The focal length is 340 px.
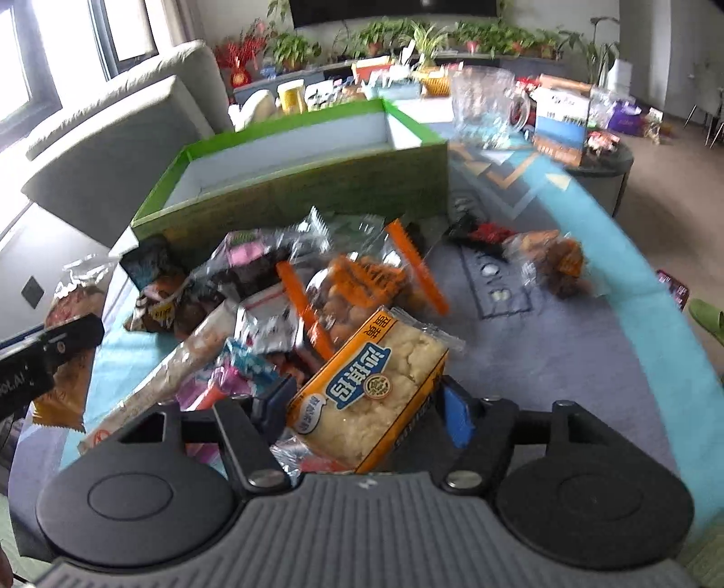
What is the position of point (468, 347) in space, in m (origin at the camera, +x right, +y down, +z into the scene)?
(0.060, 0.027, 0.191)

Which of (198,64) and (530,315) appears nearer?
(530,315)

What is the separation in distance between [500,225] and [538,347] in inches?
5.07

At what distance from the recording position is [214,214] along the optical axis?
24.2cm

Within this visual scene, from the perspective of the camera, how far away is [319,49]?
76.49 inches

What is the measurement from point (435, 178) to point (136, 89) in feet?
2.268

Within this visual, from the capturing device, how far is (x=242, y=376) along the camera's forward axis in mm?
183

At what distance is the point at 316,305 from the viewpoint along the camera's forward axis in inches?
7.52

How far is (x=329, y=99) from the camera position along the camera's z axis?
981 millimetres

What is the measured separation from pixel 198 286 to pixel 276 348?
0.096 meters

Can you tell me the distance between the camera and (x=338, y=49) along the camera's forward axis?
2021 mm

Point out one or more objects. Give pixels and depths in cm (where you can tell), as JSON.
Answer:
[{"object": "green box", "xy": [317, 190], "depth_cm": 24.9}, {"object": "glass mug", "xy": [487, 104]}, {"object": "yellow rice-cake packet", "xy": [376, 385], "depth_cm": 11.8}]

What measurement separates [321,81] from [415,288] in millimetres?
2466

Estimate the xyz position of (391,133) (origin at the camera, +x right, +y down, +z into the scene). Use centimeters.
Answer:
(3.3, -21.5, 39.4)

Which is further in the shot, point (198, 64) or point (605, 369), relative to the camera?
point (198, 64)

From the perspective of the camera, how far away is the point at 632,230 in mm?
1035

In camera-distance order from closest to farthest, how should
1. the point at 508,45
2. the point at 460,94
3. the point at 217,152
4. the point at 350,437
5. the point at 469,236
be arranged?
the point at 350,437 < the point at 469,236 < the point at 460,94 < the point at 217,152 < the point at 508,45

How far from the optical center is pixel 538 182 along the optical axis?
12.37 inches
